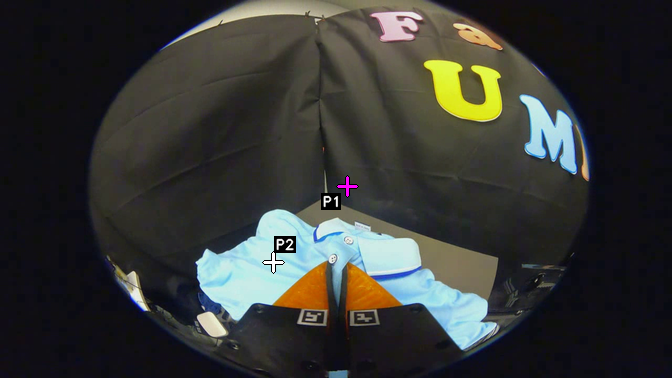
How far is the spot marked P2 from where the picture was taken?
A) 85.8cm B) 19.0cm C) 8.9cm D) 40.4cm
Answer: B
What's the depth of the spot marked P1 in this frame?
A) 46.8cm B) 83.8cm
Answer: B
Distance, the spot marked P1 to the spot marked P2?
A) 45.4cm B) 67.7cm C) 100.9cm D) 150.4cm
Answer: B
